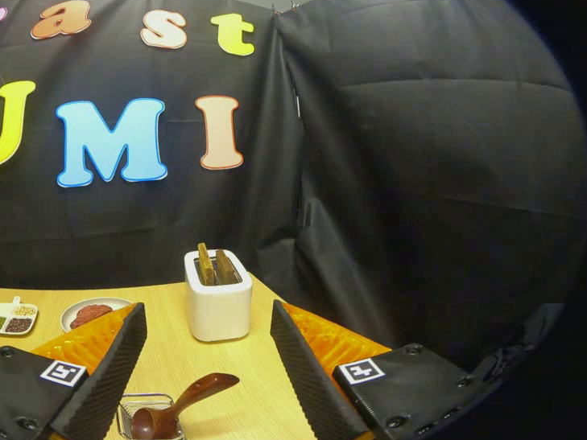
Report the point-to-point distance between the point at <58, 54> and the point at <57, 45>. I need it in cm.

Around 5.0 cm.

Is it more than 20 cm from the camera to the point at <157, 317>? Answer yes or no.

yes

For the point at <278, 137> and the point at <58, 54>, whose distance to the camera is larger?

The point at <278, 137> lies farther out.

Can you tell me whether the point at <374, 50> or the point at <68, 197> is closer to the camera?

Looks like the point at <68, 197>.

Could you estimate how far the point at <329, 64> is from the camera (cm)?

About 82.4 cm.

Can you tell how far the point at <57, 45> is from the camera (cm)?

Roughly 37.7 cm from the viewpoint.

